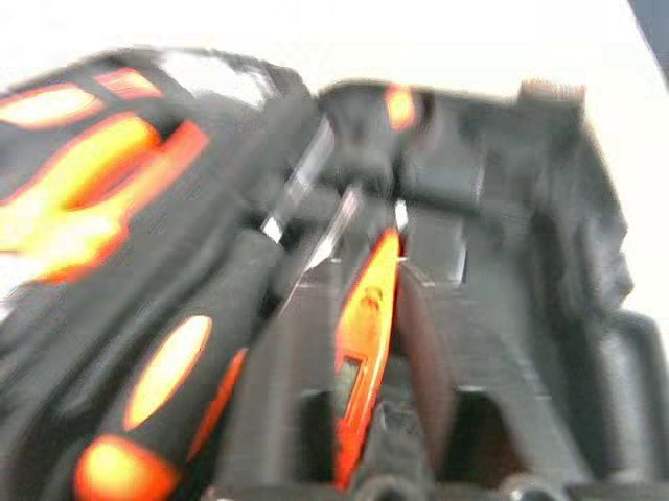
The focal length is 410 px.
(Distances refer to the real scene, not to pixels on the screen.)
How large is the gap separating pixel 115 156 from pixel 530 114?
0.593 ft

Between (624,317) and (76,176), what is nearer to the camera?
(624,317)

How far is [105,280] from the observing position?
119mm

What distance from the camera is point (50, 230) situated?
135 millimetres

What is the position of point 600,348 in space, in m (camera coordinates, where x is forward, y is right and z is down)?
(0.113, 0.074, 0.027)

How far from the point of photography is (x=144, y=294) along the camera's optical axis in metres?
0.12

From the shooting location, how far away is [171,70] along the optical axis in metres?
0.21

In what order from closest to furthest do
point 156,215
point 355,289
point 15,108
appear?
point 355,289 → point 156,215 → point 15,108

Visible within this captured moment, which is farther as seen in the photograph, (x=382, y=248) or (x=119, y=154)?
(x=119, y=154)

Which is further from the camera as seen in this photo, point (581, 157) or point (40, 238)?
point (581, 157)

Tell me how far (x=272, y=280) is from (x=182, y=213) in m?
0.04

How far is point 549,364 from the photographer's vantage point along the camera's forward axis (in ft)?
0.41

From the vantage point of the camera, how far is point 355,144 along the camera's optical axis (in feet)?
0.58

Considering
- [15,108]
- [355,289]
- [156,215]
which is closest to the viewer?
[355,289]

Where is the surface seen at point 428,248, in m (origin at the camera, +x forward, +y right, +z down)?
(0.136, 0.031, -0.001)

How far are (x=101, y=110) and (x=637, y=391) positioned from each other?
0.715ft

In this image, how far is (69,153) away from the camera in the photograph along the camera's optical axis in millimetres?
161

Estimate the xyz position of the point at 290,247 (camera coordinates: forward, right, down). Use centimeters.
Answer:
(14.6, -1.6, -0.1)

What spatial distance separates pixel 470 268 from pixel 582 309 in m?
0.04

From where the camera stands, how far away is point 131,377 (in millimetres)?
105

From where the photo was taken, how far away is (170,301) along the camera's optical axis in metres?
0.12

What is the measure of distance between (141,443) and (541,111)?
201 mm
